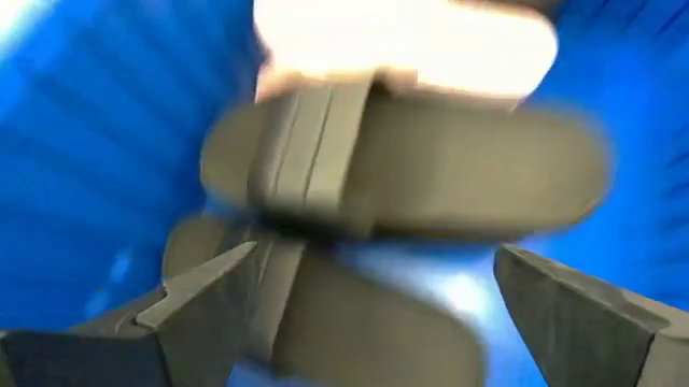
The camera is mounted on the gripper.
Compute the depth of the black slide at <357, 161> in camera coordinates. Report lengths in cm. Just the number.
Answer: 23.6
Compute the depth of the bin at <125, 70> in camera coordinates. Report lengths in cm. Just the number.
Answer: 19.6
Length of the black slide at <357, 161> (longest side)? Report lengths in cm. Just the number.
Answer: 27.7
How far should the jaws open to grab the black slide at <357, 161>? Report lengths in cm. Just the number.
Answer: 10.0
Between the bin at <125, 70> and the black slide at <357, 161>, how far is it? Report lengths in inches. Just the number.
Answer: 5.8
